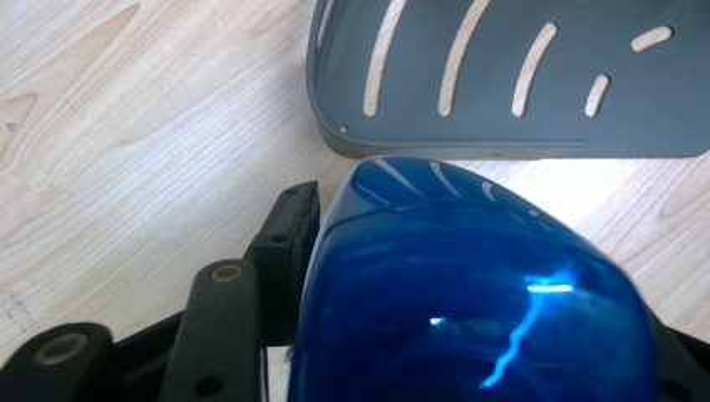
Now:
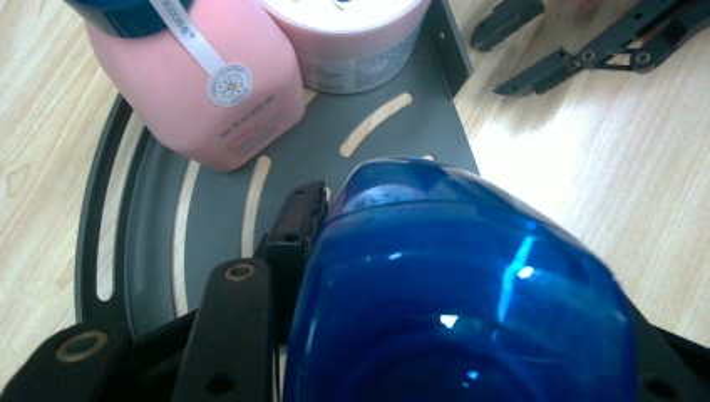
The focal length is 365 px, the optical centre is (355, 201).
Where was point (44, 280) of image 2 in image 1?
[236, 25]
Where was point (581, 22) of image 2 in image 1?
out of view
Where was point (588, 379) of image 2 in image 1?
on the gripper
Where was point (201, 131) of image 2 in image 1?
out of view
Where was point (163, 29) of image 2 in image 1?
out of view
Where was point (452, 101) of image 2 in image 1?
out of view
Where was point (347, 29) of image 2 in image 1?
out of view
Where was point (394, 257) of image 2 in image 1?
moved
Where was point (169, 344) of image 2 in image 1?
on the gripper
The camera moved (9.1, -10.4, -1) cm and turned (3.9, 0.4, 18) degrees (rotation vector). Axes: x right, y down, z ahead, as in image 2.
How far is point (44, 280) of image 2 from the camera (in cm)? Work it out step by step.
Same point in image 1: (236, 25)
Lens distortion: small
Corrected for the turn = (236, 25) rotated by (-3.9, -0.4, -18) degrees = (193, 98)
Parallax in y = 98 - 280 = -182 px
Pixels from centre = 98 - 201 = -103 px
Depth = (focal length × move down - pixels from centre × move ahead) / parallax = (365 × (-10.4) - (-103) × (-1)) / (-182) = (-3796 - 103) / (-182) = -3899 / (-182) = 21.4 cm
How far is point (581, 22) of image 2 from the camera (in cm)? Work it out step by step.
Same point in image 1: out of view, so can't triangulate
Depth by eye ≈ 23.0 cm
